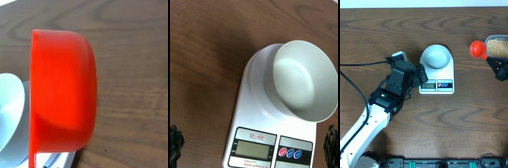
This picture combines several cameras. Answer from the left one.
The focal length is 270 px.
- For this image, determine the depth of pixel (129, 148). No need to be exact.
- 27 cm
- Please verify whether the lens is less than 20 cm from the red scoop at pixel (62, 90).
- yes
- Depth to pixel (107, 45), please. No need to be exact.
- 37 cm
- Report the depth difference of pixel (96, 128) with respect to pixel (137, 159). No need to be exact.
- 4 cm
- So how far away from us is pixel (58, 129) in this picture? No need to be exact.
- 9 cm
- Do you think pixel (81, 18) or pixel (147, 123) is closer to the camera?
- pixel (147, 123)
